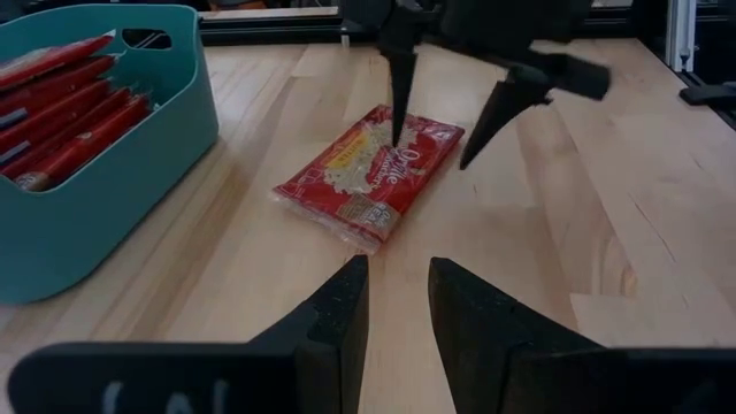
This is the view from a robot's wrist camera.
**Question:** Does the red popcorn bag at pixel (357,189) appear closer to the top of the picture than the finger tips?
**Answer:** Yes.

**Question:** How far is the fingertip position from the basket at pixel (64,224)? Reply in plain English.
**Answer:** Distance from the fingertips to the basket: 24.1 cm.

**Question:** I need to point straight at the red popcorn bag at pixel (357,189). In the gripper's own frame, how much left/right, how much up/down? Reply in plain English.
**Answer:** To line the gripper up with the red popcorn bag at pixel (357,189) in its own frame, it should move 2.2 cm to the left and 3.2 cm down.

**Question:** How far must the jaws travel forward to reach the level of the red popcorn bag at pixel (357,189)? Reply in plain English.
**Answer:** In the pointing direction, the distance still to close between the jaws and the red popcorn bag at pixel (357,189) is 19.5 cm.

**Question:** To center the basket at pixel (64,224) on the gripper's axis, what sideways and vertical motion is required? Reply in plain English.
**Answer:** The sideways and vertical offset from the gripper's axis to the basket at pixel (64,224) is 20.6 cm to the left and 3.3 cm down.

